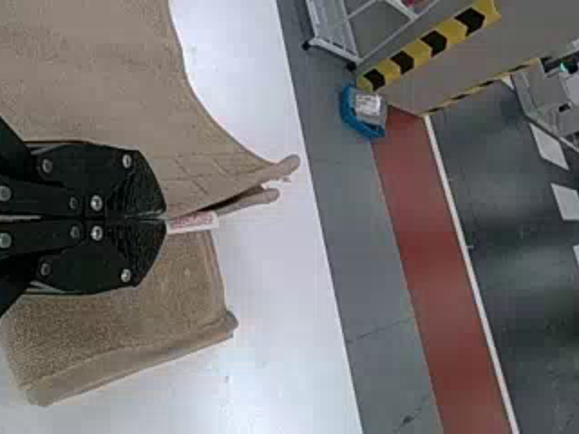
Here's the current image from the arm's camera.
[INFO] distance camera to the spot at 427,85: 2.39 metres
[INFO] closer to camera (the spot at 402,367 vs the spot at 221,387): the spot at 221,387
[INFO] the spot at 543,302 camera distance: 3.75 metres
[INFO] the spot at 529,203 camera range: 4.46 metres
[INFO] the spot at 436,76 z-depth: 2.31 metres
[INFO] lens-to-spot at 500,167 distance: 4.05 metres
